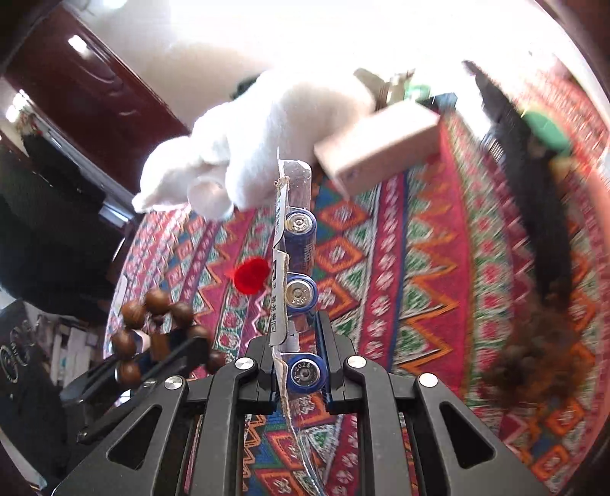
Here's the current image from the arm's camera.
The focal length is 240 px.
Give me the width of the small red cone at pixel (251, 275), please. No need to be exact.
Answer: 3 centimeters
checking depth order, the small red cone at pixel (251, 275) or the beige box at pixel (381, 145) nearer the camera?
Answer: the beige box
